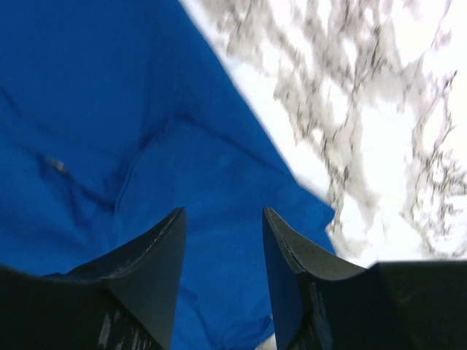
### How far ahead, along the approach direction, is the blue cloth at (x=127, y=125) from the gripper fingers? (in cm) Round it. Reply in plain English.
The axial distance from the jaws to the blue cloth at (x=127, y=125) is 6 cm.

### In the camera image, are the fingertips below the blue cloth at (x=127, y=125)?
Yes.

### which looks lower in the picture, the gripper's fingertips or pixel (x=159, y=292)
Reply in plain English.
In the picture, pixel (x=159, y=292) appears lower than the gripper's fingertips.

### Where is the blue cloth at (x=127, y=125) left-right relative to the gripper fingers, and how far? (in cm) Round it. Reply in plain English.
In the left-right direction, the blue cloth at (x=127, y=125) is displaced from the claw by 6 cm left.

